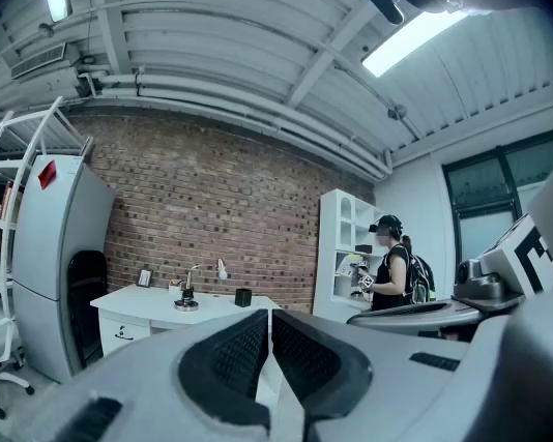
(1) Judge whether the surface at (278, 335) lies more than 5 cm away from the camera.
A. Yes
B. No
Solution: A
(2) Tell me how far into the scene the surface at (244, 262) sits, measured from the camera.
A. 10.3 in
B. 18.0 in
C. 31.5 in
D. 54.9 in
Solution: D
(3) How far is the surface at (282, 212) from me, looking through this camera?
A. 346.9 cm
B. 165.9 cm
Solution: B
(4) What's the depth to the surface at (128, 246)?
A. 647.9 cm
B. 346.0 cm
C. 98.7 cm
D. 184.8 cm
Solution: C
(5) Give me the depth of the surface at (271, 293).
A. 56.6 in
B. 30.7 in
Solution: A
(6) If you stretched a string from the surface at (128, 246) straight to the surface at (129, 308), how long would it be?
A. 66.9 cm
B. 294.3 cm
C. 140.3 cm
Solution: A
